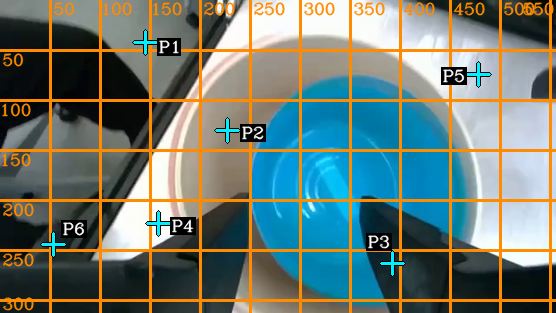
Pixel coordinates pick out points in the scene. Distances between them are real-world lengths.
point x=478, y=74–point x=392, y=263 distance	301 millimetres
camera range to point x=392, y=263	81 millimetres
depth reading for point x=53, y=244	208 millimetres
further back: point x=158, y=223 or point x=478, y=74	point x=478, y=74
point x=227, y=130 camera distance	179 millimetres
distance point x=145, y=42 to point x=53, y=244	1153 millimetres
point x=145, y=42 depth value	1152 millimetres
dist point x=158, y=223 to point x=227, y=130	109 millimetres
